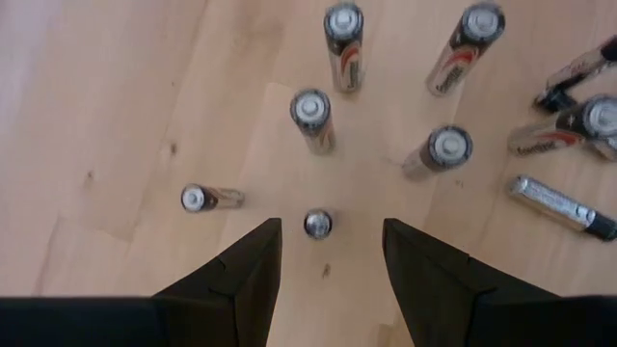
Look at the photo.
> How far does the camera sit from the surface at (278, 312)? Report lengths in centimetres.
15.6 centimetres
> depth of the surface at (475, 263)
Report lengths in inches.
2.8 inches
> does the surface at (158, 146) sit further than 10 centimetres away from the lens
Yes
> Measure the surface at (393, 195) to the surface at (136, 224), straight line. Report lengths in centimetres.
13.8 centimetres
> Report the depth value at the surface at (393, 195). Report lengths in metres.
0.153 metres
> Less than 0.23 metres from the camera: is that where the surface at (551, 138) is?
Yes
